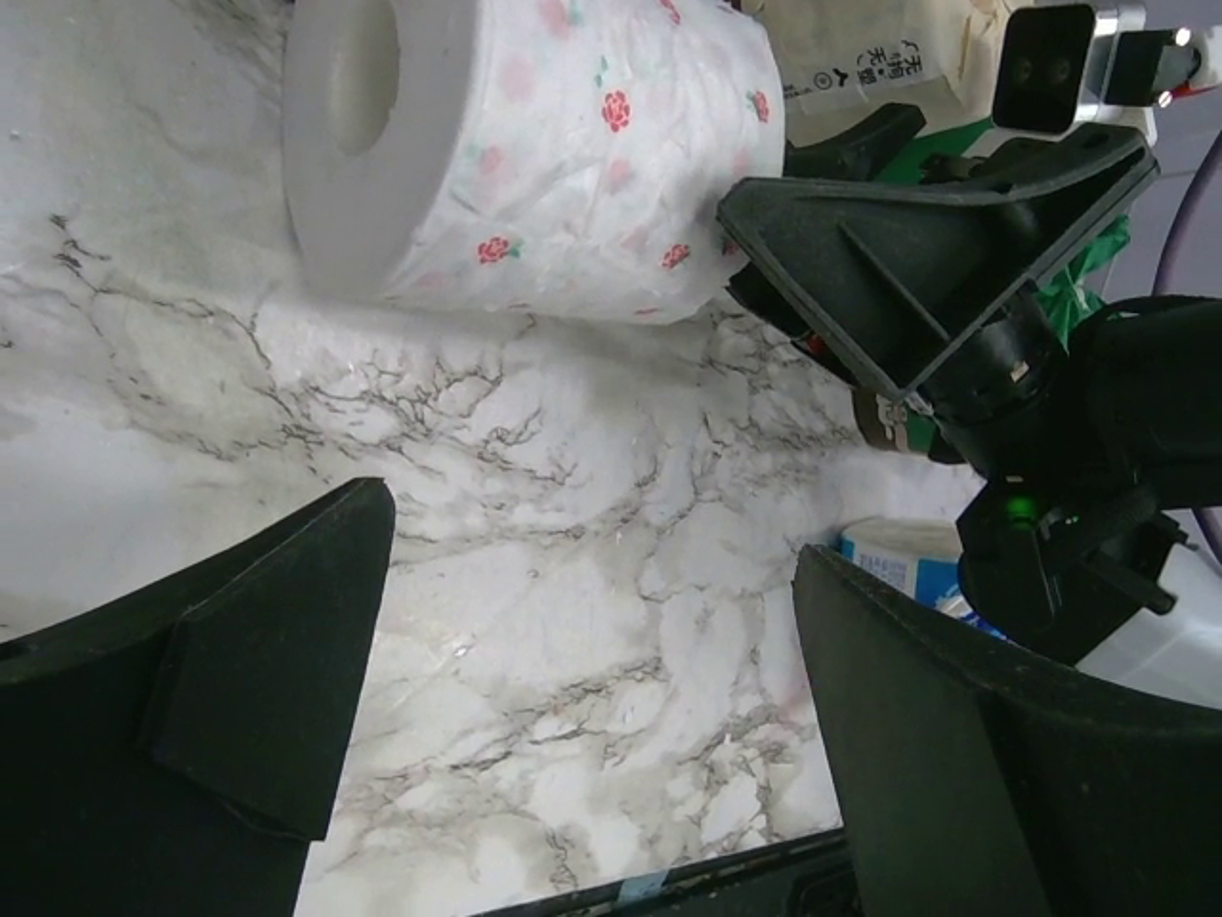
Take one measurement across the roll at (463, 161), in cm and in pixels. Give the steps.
True size ≈ 15.1 cm
Endpoints: (285, 161), (781, 161)
Apparent size = 781 - 285 = 496 px
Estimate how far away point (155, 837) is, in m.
0.076
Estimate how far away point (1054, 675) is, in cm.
8.1
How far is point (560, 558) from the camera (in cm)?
33.1
